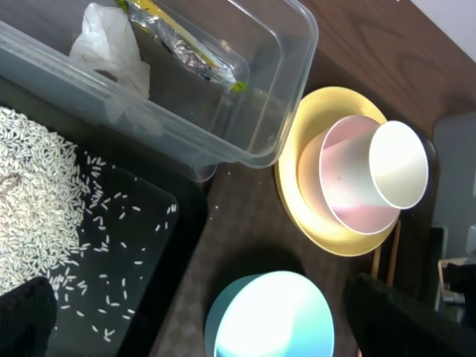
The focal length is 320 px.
left or right of the jaws: the black tray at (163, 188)
Reply in plain English. -> Left, judging by the image.
the white cup less than 11 centimetres from the end effector fingertips
Answer yes or no. -> no
